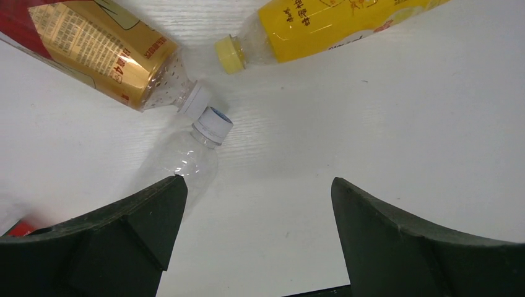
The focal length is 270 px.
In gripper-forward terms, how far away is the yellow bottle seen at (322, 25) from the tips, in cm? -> 12.6 centimeters along the approach axis.
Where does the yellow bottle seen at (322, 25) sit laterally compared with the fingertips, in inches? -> It's 1.9 inches right.
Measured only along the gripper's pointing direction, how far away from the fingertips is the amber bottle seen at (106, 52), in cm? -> 8.5 centimeters from the fingertips.
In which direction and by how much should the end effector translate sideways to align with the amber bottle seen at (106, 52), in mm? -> I'd say 106 millimeters left.
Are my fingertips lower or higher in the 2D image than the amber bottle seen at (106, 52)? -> In the 2D image, the fingertips appear lower than the amber bottle seen at (106, 52).
